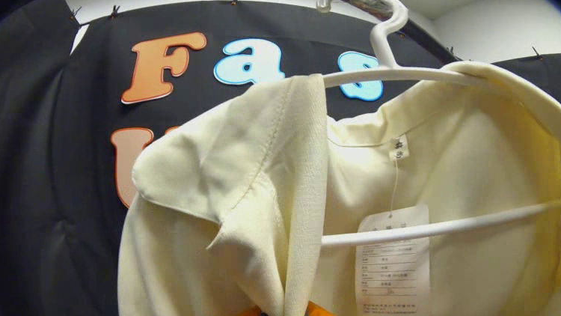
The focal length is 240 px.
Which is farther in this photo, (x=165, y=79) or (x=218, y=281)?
(x=165, y=79)

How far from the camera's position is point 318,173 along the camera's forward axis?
9.9 centimetres

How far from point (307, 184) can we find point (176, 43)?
0.921 m

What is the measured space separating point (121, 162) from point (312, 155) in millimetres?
797

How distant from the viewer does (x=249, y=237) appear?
90 mm

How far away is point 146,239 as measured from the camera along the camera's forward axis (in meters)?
0.114

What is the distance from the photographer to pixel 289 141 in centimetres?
10.5

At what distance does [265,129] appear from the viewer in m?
0.108

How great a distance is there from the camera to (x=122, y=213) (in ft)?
2.243

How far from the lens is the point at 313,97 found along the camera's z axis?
0.351 feet

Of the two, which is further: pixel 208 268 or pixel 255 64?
pixel 255 64

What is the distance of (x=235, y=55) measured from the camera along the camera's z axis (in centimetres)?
78.9

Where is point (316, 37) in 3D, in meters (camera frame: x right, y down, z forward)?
(0.139, -0.568, 0.859)

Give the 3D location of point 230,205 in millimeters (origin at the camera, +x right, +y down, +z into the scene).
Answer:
(-21, 23, 98)

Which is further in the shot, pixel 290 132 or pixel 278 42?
pixel 278 42

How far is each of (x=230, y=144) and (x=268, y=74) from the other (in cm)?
75.8

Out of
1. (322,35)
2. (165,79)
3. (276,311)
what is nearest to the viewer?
(276,311)

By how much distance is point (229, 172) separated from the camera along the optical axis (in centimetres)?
10.5

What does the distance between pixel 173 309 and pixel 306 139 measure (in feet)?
0.423

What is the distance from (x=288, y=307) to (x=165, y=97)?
0.805 m

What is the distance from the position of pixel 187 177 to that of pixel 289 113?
60mm

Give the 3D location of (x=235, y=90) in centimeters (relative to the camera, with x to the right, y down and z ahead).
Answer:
(-14.7, -26.1, 76.7)

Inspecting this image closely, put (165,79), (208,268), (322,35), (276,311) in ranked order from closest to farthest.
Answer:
(276,311) < (208,268) < (165,79) < (322,35)
